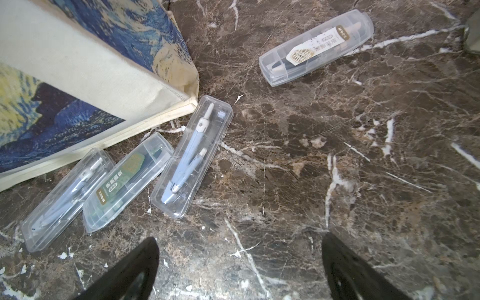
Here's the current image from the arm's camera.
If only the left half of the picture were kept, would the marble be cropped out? yes
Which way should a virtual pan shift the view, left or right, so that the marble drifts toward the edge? left
